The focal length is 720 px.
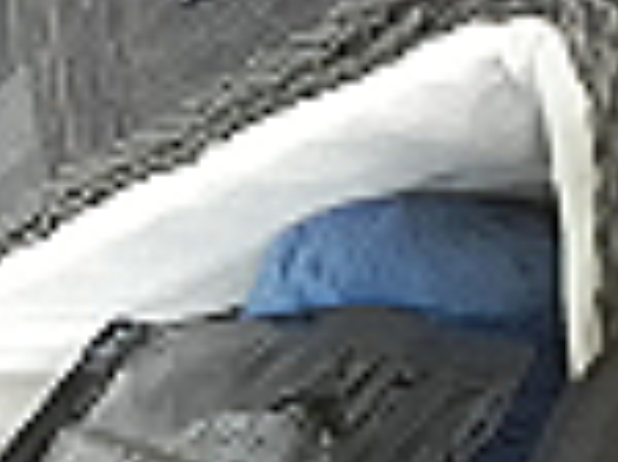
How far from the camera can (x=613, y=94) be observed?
0.436 ft

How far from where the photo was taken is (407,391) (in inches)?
6.15

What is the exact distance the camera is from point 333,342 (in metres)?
0.18

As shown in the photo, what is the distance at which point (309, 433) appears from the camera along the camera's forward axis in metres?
0.16

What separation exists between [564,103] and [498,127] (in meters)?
0.05

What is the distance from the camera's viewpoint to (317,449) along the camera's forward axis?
0.15 meters

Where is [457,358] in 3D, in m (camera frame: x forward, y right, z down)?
(0.161, 0.034, 0.029)

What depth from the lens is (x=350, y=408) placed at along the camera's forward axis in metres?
0.16

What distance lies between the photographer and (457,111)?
0.574 feet

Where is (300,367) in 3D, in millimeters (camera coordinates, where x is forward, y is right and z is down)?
(179, -2, 34)

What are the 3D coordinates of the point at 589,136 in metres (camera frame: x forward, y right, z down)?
(0.131, 0.052, -0.017)

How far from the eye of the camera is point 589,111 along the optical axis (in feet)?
0.43

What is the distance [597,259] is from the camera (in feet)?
0.41
